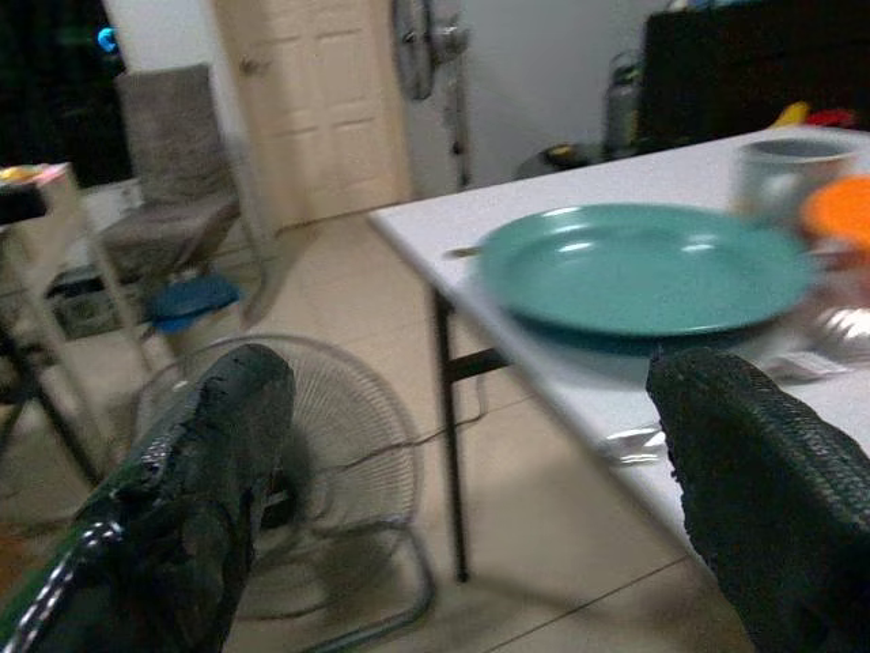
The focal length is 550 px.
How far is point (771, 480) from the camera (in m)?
0.067
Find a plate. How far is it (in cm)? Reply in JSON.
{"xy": [639, 271], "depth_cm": 42.2}
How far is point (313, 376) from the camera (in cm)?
86.0
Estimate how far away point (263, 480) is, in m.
0.083
